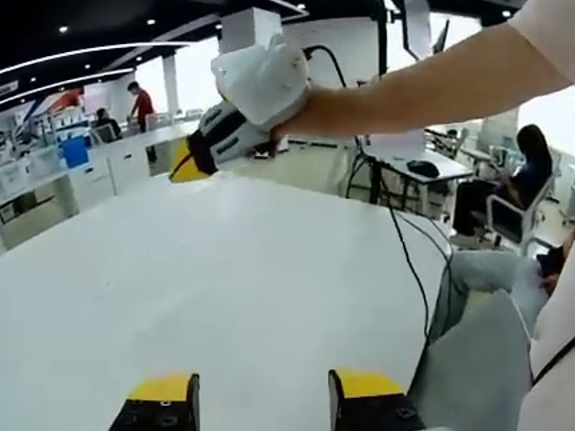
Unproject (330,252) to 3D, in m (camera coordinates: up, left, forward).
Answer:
(-0.085, -0.099, 0.643)

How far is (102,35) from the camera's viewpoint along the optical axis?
11.655 feet

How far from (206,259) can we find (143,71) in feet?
22.718

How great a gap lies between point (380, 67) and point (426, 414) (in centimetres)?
103.3

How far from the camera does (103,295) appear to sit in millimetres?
489

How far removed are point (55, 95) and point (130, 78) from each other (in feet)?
6.291

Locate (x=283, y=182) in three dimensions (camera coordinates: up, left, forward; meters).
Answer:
(0.405, 0.046, 3.411)

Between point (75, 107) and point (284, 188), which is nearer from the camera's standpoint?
point (284, 188)

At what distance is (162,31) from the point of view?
14.174ft

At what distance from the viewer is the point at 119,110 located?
541.6 cm

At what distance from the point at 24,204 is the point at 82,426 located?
5.184m

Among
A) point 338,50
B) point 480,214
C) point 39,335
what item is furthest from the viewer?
point 338,50

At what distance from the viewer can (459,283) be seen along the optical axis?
3.197 feet

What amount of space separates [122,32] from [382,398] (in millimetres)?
5956

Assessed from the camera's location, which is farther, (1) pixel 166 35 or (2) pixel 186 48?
(2) pixel 186 48

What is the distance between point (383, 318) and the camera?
44.9 cm

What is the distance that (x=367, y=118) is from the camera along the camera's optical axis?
26.7cm

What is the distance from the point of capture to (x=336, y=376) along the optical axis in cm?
9.1

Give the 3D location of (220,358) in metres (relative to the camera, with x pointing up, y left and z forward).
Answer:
(-0.214, 0.098, 0.377)

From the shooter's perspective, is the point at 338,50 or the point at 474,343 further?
the point at 338,50

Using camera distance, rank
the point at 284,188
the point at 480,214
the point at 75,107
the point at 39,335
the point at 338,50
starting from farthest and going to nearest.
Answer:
the point at 75,107, the point at 338,50, the point at 480,214, the point at 284,188, the point at 39,335

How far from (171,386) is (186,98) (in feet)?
20.793

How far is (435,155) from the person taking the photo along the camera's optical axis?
0.949 m
